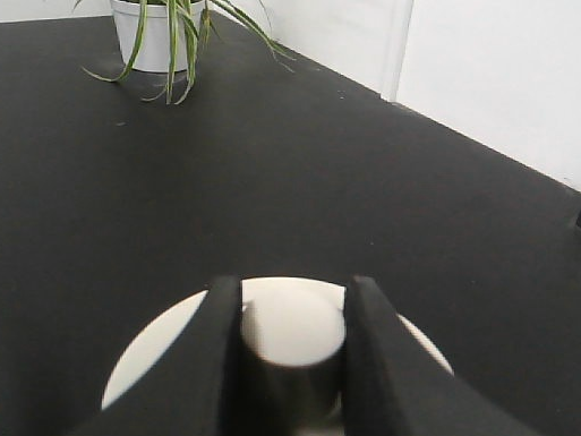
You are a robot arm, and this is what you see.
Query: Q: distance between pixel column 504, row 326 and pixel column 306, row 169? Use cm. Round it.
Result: 34 centimetres
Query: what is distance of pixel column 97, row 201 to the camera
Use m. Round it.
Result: 0.67 metres
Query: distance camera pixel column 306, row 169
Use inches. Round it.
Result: 30 inches
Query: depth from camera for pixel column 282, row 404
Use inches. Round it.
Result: 4 inches
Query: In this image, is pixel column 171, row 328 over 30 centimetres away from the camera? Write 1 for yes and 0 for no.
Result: 0
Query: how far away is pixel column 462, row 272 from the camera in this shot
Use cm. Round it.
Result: 60 centimetres
